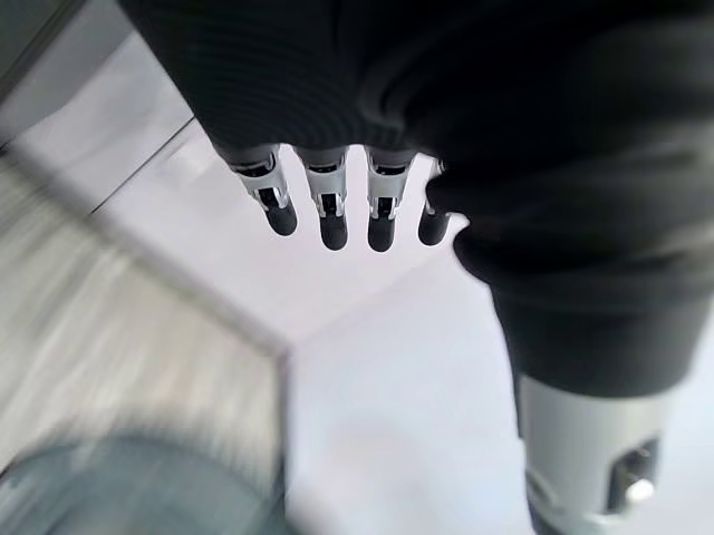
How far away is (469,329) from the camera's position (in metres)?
0.875

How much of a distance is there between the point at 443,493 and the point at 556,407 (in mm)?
781

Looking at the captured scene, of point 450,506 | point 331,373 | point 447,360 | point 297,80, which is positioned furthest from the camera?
point 331,373

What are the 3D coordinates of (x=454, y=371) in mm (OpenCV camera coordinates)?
(214, 201, 844)

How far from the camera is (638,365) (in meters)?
0.062

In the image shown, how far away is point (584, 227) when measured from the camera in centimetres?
5.3

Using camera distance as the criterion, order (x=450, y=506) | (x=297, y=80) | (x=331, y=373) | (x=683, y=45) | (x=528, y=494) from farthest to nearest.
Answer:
(x=331, y=373) → (x=450, y=506) → (x=528, y=494) → (x=297, y=80) → (x=683, y=45)

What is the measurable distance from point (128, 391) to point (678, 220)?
908 mm

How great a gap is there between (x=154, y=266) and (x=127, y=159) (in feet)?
0.867

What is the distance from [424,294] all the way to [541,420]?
89.9 cm

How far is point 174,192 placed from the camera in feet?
2.827

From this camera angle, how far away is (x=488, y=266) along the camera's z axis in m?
0.078

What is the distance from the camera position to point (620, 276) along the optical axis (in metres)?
0.056

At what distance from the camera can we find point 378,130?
0.245ft

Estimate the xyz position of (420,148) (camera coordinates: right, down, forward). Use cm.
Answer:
(1.0, -2.6, 6.5)

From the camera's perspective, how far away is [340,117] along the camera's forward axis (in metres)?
0.073

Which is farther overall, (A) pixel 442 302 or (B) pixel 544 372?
(A) pixel 442 302

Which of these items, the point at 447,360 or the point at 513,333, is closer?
the point at 513,333

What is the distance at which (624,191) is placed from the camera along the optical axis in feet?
0.159

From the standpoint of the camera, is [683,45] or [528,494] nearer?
[683,45]

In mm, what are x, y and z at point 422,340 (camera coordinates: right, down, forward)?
(149, 137, 921)

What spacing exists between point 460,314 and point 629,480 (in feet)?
2.765

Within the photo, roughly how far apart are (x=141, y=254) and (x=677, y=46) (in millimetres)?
1067
